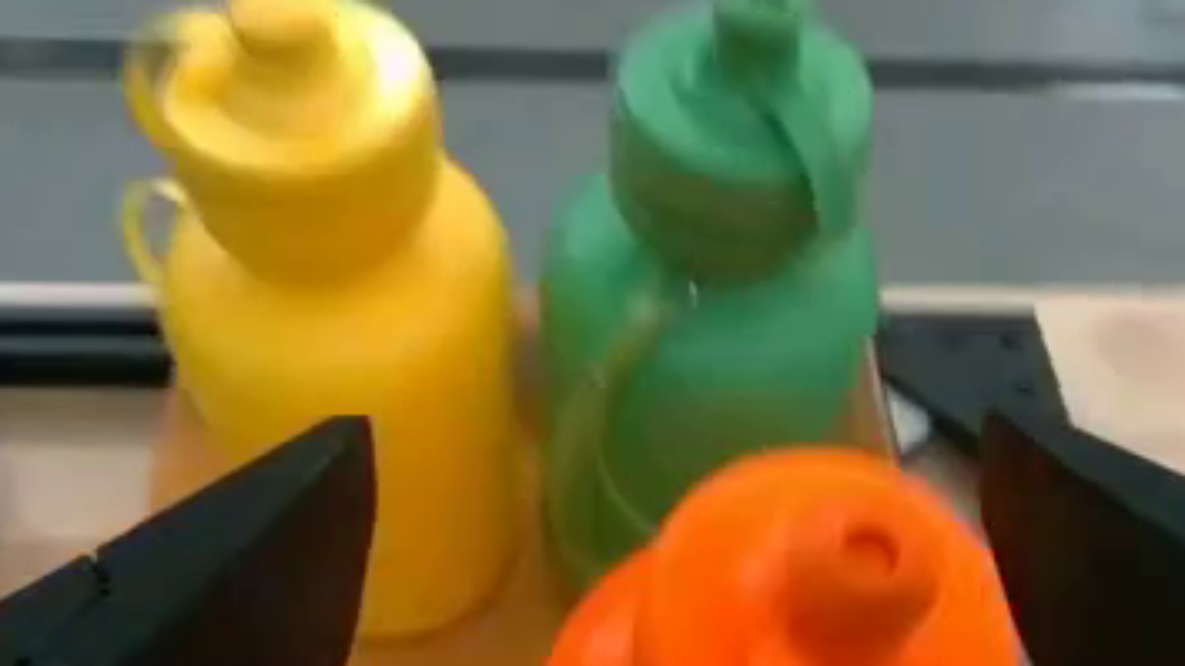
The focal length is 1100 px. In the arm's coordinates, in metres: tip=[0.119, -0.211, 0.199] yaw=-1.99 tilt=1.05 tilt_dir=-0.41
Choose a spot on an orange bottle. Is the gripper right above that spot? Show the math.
Orange bottle: at (791, 664)
Spot straight below the gripper: (691, 585)
Offset right in the picture ≈ 0.010 m
Offset up in the picture ≈ -0.011 m
Picture right, in the arm's axes = (cos(yaw), sin(yaw)) = (cos(-1.99), sin(-1.99)) = (-0.407, -0.913)
Picture up, in the arm's axes = (-sin(yaw), cos(yaw)) = (0.913, -0.407)
Move = offset right × picture right + offset up × picture up = 0.010 × (-0.407, -0.913) + (-0.011) × (0.913, -0.407) = (-0.014, -0.005) m
Target = tip + move = (0.119, -0.211) + (-0.014, -0.005) = (0.105, -0.216) m
Distance to move = √((-0.014)² + (-0.005)²) = 0.015 m
Lined up (within 0.02 m)? 0.015 < 0.02, so yes
